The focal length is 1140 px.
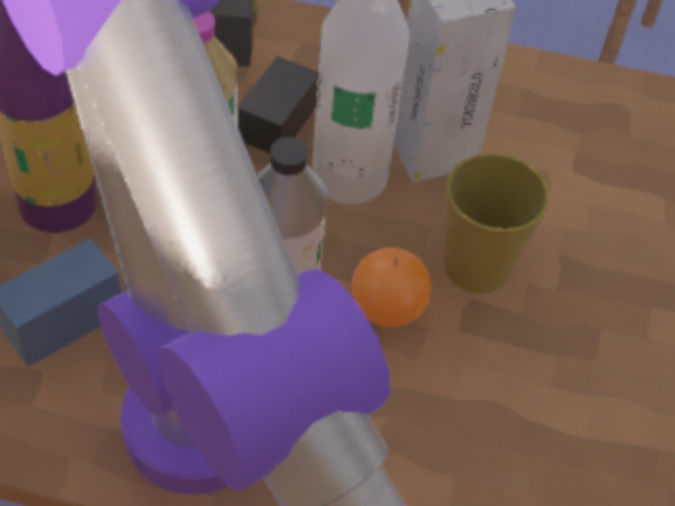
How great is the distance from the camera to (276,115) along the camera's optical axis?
3.651 ft

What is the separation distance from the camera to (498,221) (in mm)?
1065

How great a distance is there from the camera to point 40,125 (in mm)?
953

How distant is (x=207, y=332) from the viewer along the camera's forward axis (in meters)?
0.62

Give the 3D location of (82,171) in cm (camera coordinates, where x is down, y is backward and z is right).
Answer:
(-7.4, -102.7, -23.1)

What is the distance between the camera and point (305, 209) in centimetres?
93.3

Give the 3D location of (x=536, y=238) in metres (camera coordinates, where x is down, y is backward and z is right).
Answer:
(-0.014, -1.101, 0.191)

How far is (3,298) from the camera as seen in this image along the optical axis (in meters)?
0.94

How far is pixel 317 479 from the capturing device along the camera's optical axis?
2.033 ft

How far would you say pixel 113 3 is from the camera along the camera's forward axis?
60.3 centimetres

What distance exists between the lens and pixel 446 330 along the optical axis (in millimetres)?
1029

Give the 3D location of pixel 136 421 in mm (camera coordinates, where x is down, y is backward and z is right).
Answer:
(136, -912, -162)

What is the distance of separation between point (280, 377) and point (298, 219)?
13.48 inches

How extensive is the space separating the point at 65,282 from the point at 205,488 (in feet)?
0.70

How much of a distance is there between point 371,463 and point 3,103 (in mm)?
490
